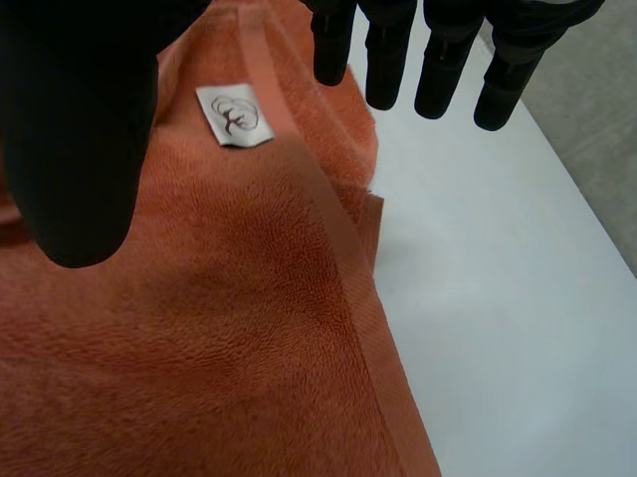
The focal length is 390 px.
<question>Is the point at (417, 274) in front of the point at (150, 453), as seen from the camera? Reply YES or NO.</question>
<answer>NO</answer>
<question>Judging by depth only, is the point at (350, 410) nearer to the viewer than the point at (553, 168)? Reply YES or NO.</question>
<answer>YES</answer>
<question>What distance separates the point at (565, 99) from the camera, in mm? Roughly is fine.</question>
<answer>583</answer>
